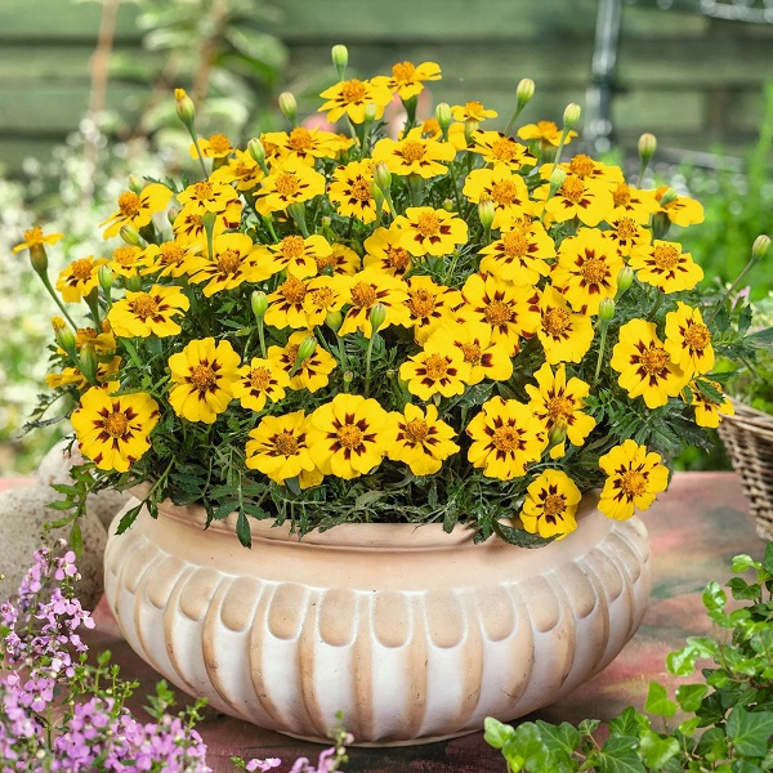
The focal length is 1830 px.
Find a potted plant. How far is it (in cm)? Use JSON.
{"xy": [384, 407], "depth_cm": 98.5}
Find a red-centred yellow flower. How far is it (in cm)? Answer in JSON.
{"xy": [561, 406], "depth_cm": 95.3}
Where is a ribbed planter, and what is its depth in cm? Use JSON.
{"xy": [376, 621], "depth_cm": 97.0}
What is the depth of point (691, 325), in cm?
97.1
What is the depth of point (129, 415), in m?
0.969
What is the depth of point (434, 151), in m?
1.013
